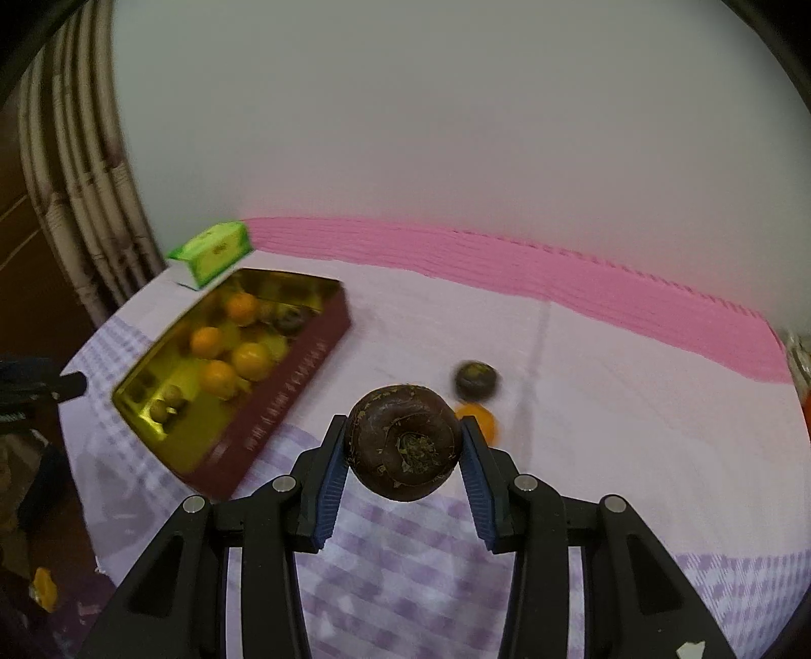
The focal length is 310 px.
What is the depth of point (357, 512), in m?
0.194
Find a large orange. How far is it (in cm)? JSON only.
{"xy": [241, 307], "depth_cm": 33.4}
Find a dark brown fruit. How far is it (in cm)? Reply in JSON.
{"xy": [404, 433], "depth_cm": 10.2}
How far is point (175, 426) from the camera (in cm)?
25.4
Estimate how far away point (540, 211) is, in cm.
41.5
